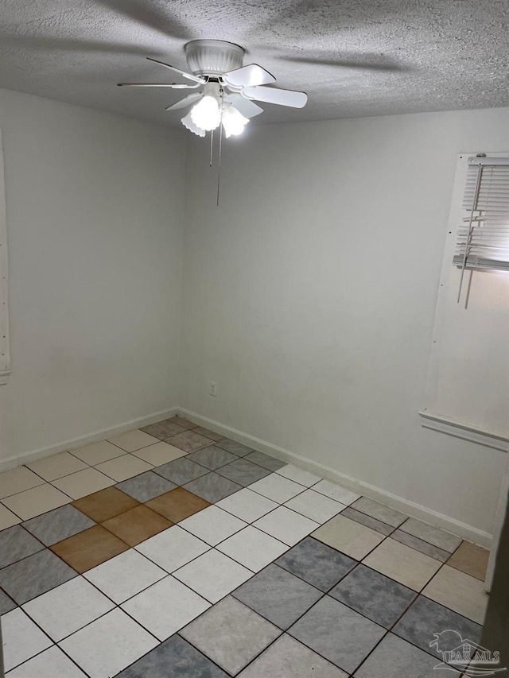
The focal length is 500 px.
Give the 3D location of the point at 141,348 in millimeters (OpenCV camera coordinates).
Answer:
(-914, 78, 4051)

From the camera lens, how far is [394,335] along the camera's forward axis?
3076 mm

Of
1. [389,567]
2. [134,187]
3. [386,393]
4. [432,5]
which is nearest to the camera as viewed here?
[432,5]

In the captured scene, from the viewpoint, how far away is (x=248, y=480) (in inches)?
134

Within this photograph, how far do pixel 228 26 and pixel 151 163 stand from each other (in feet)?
7.16

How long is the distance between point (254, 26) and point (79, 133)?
1993 mm

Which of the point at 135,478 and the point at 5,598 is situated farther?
the point at 135,478

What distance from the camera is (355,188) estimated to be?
3.15 meters

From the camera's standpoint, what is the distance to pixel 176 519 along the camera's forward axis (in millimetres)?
2918

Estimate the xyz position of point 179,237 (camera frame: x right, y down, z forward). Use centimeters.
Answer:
(-62, -84, 414)

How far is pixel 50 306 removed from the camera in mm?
3389

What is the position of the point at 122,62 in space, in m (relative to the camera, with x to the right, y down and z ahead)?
(-0.60, -1.25, 2.26)

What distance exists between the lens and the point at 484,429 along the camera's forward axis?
2.79 meters

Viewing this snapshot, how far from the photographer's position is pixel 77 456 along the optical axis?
359cm

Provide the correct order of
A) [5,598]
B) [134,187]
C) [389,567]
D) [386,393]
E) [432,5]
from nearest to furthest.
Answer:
1. [432,5]
2. [5,598]
3. [389,567]
4. [386,393]
5. [134,187]

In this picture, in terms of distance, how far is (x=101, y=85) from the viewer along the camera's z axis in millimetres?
2713

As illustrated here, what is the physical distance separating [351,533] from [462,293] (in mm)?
1515

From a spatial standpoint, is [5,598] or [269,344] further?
[269,344]

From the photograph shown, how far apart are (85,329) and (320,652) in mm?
2566

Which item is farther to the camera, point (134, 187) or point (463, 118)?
point (134, 187)

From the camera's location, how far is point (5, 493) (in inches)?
120

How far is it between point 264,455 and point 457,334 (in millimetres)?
1721

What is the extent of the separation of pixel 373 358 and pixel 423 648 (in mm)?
1601
